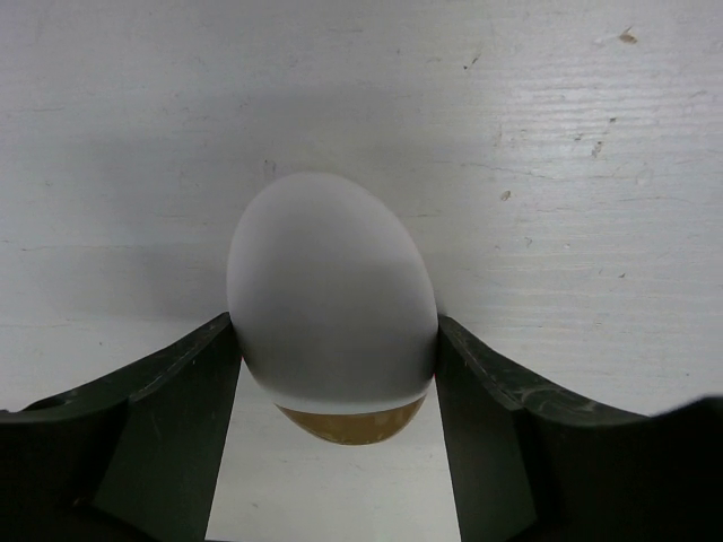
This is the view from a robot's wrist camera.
Question: Report the depth value at the beige egg-shaped sponge at 330,294. Tell me briefly.
Answer: It's roughly 12.9 cm from the lens.

Question: Tell me how far into the scene the spot at 271,483 sits, measured from the camera. Tell me briefly.
Answer: I'd say 22.2 cm.

Question: How far do you reckon the spot at 472,358 is from the beige egg-shaped sponge at 330,294? Tell me briefly.
Answer: I'd say 4.5 cm.

Question: Say the depth of the spot at 442,443. Tell me briefly.
Answer: Roughly 19.0 cm.

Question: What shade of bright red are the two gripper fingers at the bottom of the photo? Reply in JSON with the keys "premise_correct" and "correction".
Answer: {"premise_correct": false, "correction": "The gripper fingers are not bright red; they are dark, close to black."}

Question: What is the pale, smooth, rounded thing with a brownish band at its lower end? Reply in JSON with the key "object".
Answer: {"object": "an egg-shaped object"}

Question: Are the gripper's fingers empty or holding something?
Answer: The gripper's fingers are holding something between them.

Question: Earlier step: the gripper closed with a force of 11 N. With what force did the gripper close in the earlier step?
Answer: 11 N

